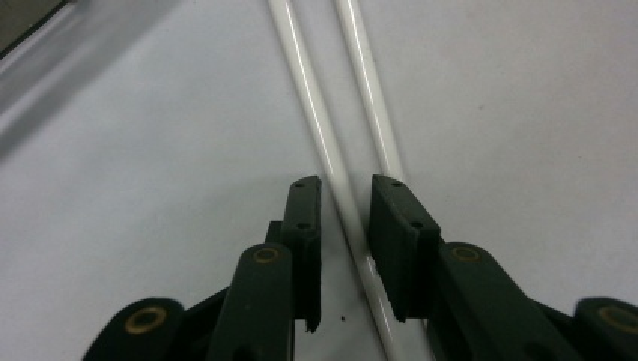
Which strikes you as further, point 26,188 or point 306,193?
point 26,188

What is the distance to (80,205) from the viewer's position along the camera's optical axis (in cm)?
10.7

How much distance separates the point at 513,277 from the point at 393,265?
61 mm

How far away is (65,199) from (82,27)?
0.06 metres

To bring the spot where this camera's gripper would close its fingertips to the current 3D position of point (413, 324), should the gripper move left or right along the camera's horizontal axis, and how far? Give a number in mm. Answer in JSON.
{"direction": "right", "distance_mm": 22}

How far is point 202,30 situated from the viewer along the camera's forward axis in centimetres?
10.8

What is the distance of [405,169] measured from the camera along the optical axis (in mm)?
110

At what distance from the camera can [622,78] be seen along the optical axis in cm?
11.1

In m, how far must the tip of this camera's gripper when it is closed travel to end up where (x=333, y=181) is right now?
0.009

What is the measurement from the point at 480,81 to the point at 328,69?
52mm

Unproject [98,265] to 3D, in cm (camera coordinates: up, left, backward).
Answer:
(-2.8, 7.3, -10.8)

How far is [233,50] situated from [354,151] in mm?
52

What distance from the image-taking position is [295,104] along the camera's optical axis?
4.29 inches

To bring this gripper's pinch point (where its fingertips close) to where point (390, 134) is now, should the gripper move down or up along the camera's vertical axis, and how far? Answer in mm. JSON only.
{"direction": "up", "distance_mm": 22}

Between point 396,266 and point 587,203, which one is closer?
point 396,266

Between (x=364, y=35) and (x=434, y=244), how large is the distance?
74mm

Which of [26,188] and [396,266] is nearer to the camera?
[396,266]

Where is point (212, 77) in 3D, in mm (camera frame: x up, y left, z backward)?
(34, 35, -108)

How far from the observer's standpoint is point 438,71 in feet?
0.36

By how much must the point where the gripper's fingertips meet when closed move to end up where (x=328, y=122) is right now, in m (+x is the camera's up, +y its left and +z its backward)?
(0.026, 0.007, 0.004)

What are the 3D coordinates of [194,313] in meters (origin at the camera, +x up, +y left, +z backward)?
(-0.025, 0.023, -0.062)

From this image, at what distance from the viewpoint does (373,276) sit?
0.358ft

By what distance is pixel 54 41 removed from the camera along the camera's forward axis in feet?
0.35

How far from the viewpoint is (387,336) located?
0.11 m

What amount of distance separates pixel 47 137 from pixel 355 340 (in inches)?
4.86
